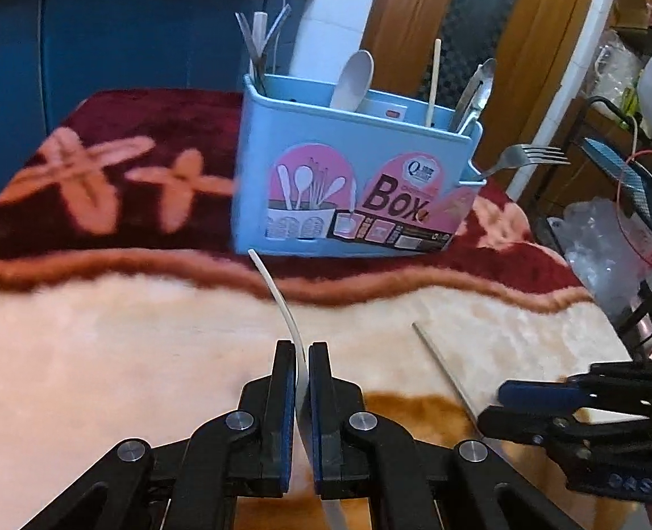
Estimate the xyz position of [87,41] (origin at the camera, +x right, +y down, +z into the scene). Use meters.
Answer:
(-0.455, -0.437, 0.459)

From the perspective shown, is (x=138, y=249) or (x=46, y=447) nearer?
(x=46, y=447)

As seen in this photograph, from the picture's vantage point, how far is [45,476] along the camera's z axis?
9.7 cm

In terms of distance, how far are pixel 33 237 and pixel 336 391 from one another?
0.234 meters

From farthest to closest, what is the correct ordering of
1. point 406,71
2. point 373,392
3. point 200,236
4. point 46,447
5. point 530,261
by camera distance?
point 406,71 → point 530,261 → point 200,236 → point 373,392 → point 46,447

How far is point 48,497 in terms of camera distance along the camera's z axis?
0.091m

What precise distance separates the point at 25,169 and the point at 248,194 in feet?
0.730

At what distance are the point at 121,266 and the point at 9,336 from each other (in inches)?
3.37

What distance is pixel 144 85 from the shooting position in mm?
690

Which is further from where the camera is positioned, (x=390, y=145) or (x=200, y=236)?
(x=200, y=236)

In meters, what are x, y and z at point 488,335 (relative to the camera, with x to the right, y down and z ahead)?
(0.120, 0.052, 0.236)

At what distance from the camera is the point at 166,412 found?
143 mm

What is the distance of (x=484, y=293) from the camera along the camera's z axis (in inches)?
10.57

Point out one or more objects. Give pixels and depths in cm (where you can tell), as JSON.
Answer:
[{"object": "wire rack", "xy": [636, 191]}, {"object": "blue utensil box", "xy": [256, 156], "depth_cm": 18.9}, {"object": "pale fork", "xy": [281, 303]}]

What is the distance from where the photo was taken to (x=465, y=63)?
1199mm

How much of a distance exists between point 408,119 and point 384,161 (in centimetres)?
8.1

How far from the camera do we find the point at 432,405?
0.184 m

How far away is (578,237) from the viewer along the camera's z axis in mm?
486
